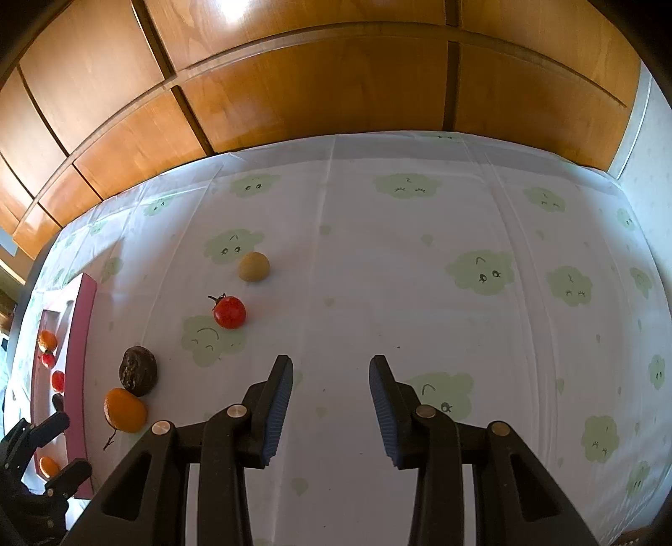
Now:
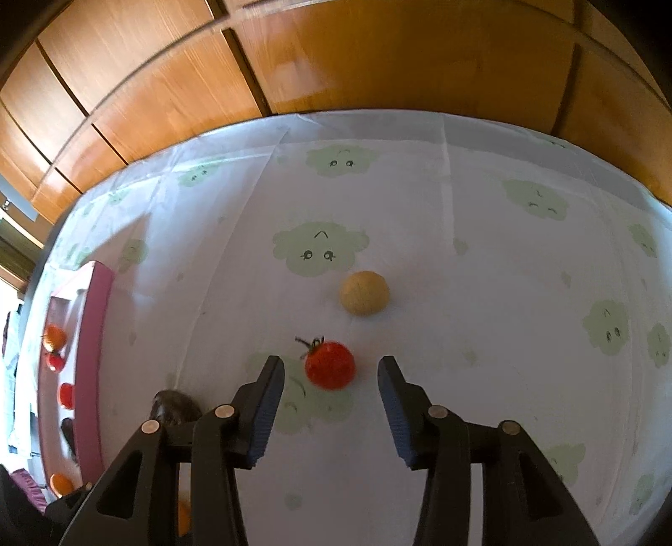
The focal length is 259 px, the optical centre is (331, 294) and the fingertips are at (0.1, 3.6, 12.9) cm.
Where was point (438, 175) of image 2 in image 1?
[319, 183]
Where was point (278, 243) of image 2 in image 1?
[207, 247]
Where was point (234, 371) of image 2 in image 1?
[176, 332]
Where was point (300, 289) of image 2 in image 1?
[218, 273]
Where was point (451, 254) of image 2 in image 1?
[319, 236]
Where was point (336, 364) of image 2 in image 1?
[233, 310]
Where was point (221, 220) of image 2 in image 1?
[172, 237]
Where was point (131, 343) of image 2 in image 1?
[110, 329]
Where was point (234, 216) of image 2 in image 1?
[181, 233]
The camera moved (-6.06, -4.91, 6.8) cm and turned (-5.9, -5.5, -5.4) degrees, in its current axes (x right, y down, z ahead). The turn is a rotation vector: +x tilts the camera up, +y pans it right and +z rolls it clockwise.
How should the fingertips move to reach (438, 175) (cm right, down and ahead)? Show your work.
In image 1: (319, 183)
Lens distortion: too large to triangulate
Depth ≈ 17.7 cm
Right of the camera ≈ 8.5 cm
Down from the camera ≈ -9.4 cm
From the fingertips = (right, down, depth) − fingertips = (8.5, -9.4, 17.7) − (0.1, 3.6, 12.9) = (8.4, -13.0, 4.8) cm
Between the fingers? no
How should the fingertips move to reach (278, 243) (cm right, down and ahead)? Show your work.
In image 1: (207, 247)
Lens distortion: too large to triangulate
Depth ≈ 18.0 cm
Right of the camera = (x − centre x) × depth / focal length = (278 − 331) × 18.0 / 259 = -3.7 cm
Down from the camera = (y − centre y) × depth / focal length = (243 − 294) × 18.0 / 259 = -3.5 cm
From the fingertips = (right, down, depth) − fingertips = (-3.7, -3.5, 18.0) − (0.1, 3.6, 12.9) = (-3.8, -7.1, 5.1) cm
Between the fingers? no
